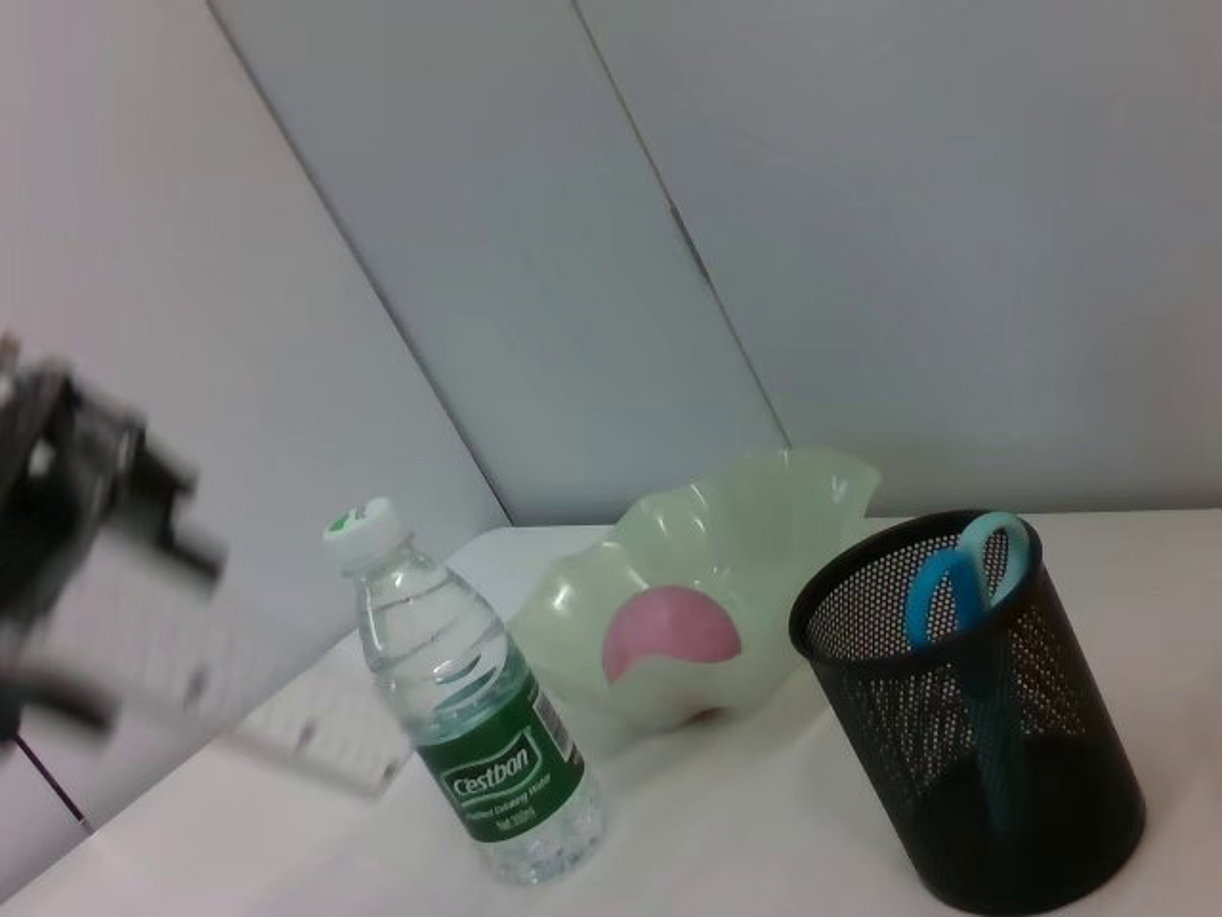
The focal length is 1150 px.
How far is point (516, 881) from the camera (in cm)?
50.9
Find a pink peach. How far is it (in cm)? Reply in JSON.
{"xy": [657, 639], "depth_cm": 53.9}
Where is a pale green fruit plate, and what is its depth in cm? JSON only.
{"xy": [764, 526], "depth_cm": 65.9}
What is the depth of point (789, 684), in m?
0.550
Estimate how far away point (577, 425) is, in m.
0.862
